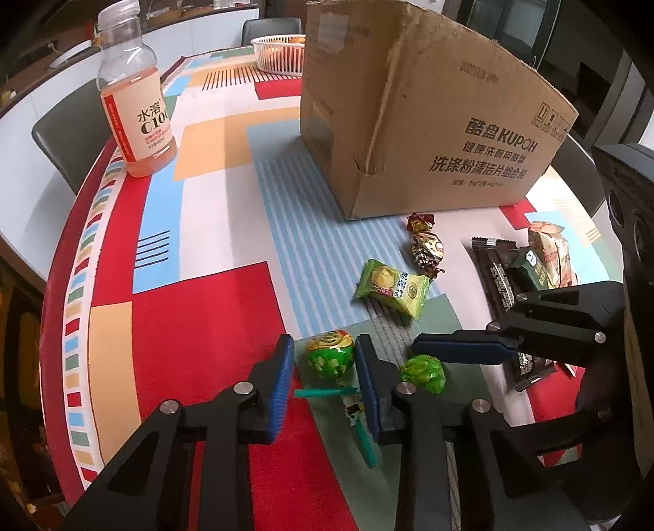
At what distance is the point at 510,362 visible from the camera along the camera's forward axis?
139 mm

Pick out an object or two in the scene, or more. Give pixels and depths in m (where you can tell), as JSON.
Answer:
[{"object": "gold foil candy", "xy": [427, 247], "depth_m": 0.159}, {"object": "yellow-green packet", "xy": [393, 290], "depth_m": 0.140}, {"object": "open cardboard box", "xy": [409, 123], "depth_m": 0.111}, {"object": "white basket", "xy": [278, 53]}, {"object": "pink drink bottle", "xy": [137, 110]}]

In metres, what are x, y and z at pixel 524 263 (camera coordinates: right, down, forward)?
(0.155, -0.011, 0.149)

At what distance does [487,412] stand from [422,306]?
0.089 metres

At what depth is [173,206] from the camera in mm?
176

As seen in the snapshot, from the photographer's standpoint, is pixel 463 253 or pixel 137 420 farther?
pixel 463 253

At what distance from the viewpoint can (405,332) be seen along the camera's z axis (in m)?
0.145

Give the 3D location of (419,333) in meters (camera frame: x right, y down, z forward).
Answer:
(0.059, 0.034, 0.146)

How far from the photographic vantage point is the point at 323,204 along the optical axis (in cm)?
18.9

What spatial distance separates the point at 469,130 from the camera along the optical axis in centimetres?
12.0

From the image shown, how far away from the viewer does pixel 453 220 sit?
19.9 centimetres

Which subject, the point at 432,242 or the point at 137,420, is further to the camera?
the point at 432,242

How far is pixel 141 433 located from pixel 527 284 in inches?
9.24

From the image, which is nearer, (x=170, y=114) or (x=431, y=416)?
(x=431, y=416)

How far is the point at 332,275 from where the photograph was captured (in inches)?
6.27

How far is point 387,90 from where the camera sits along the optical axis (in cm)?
9.2

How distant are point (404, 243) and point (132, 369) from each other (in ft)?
0.670

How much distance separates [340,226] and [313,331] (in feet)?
0.265
